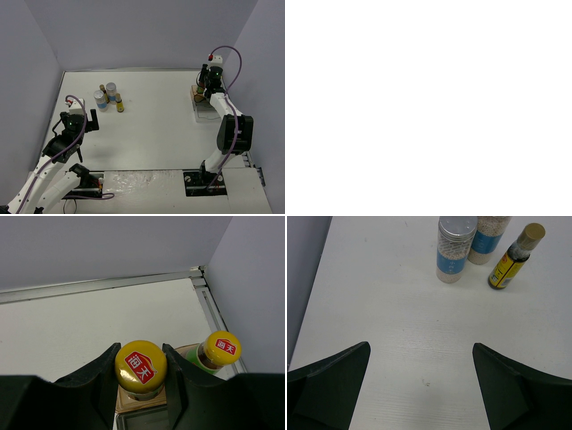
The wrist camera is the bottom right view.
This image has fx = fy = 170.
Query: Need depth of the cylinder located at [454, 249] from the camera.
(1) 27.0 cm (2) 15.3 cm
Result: 1
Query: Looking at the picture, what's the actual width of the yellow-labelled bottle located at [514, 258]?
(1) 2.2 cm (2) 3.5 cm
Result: 2
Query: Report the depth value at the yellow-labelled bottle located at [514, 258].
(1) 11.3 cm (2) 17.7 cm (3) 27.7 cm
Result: 3
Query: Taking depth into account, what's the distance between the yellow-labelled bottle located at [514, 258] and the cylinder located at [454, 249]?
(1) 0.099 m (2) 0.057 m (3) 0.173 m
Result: 1
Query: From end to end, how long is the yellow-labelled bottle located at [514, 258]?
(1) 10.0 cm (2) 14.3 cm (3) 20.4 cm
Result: 2
